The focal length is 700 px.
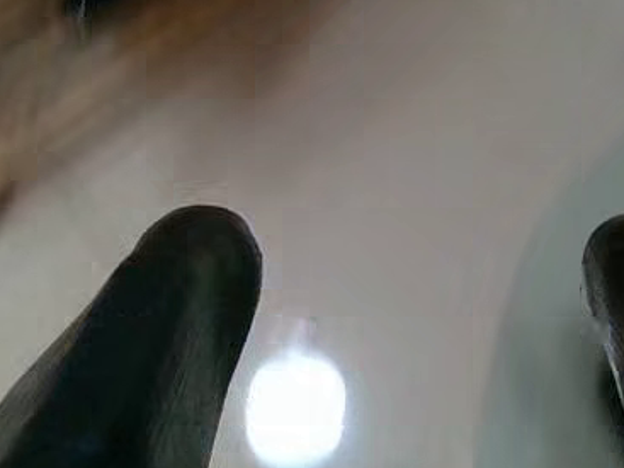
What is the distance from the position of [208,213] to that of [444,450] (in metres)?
0.644

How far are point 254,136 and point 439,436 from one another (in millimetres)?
410

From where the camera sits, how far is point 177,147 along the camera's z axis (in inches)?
34.00

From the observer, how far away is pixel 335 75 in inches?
33.61

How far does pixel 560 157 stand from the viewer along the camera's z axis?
0.809 m

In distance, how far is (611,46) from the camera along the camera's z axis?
80.9 centimetres

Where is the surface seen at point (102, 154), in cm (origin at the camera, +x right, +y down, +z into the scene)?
(-25.3, -9.8, 86.1)

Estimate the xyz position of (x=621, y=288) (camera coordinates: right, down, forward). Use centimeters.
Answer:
(4.0, 0.7, 8.8)

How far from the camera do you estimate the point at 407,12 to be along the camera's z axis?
0.846 m

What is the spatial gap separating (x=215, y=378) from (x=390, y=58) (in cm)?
80.2

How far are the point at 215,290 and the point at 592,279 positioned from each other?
53 millimetres

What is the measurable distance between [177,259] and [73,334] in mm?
14

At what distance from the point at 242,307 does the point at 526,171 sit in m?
0.767

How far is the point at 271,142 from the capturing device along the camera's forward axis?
0.854 meters

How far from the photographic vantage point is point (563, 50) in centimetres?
81.6

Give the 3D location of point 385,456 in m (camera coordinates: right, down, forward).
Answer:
(0.072, 0.217, 0.691)

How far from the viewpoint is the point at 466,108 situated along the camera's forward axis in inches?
32.58

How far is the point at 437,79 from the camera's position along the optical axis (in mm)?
835
